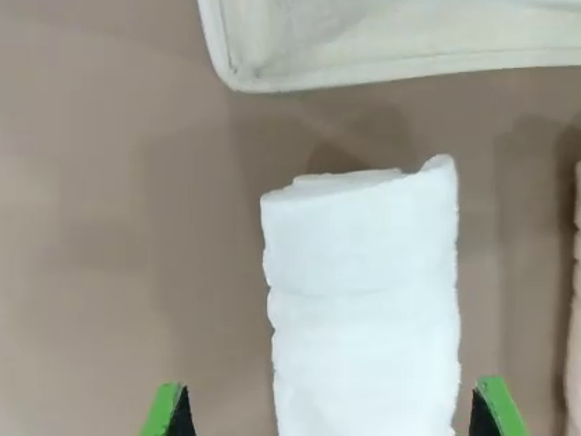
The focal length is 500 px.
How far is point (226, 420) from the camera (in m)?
0.245
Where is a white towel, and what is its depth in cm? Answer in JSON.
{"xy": [360, 255], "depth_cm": 17.3}
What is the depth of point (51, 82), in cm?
19.9
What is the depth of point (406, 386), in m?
0.184
